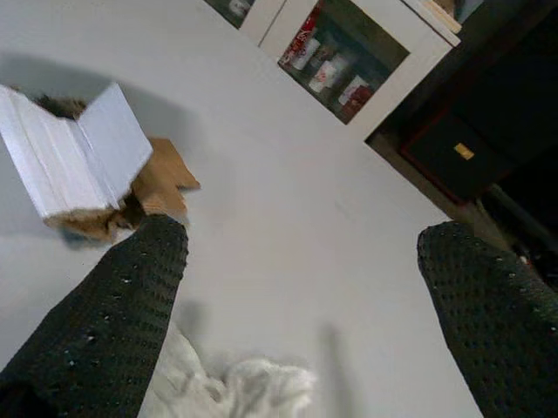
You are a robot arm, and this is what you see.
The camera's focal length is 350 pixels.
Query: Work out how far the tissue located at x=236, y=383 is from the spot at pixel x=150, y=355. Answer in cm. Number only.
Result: 9.5
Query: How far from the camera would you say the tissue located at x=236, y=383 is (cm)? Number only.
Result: 15.8
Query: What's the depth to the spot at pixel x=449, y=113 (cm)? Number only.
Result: 84.9
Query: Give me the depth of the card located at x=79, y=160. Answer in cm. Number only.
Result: 17.1
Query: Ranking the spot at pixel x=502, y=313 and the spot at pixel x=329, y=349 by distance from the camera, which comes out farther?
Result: spot at pixel x=329, y=349
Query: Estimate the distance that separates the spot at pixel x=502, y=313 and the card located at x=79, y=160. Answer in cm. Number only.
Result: 17.8
